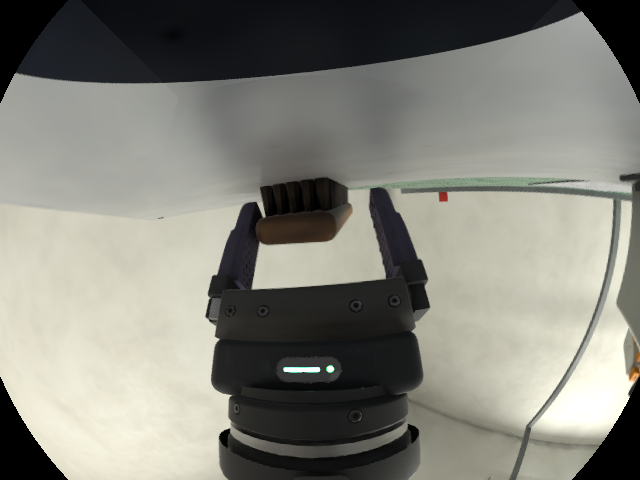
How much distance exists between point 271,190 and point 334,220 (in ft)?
0.129

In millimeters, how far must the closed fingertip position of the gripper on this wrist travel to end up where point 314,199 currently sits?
14

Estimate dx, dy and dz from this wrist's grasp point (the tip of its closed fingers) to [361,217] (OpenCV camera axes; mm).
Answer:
(241, -106, 1049)

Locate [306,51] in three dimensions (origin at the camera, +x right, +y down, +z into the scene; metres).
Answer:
(-0.002, -0.031, 0.024)

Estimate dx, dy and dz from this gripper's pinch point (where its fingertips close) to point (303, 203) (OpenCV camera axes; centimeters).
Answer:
(-0.6, 0.2, -1.0)

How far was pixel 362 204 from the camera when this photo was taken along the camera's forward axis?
46.29 inches

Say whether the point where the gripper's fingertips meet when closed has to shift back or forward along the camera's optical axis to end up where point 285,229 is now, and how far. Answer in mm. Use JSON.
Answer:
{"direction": "back", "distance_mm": 23}

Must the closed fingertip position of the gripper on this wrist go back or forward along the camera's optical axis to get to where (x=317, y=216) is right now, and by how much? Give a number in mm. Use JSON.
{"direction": "back", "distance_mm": 27}

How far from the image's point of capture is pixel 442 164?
7.3 centimetres

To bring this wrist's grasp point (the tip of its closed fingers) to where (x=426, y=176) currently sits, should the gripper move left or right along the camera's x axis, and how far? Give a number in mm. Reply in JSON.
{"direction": "right", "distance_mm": 80}

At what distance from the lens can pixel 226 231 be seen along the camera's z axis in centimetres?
69.8

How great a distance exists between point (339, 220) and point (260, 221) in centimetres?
4.3

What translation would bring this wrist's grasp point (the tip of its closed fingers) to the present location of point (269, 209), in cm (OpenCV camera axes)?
(-2.4, 0.6, -1.6)

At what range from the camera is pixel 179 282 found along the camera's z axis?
23.33 inches

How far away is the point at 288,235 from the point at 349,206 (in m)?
0.113

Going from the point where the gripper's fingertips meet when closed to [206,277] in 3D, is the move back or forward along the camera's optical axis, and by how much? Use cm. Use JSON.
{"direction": "forward", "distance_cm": 52.9}

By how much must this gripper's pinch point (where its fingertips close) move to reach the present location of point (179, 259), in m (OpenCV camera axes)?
(-0.467, 0.088, 0.463)

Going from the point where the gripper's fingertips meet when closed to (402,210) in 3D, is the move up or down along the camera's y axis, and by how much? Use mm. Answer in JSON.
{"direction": "up", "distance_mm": 174}

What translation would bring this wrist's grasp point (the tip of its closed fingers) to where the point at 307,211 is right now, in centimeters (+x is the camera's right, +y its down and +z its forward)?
(-0.3, 0.8, -2.0)

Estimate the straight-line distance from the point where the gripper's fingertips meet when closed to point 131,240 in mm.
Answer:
689
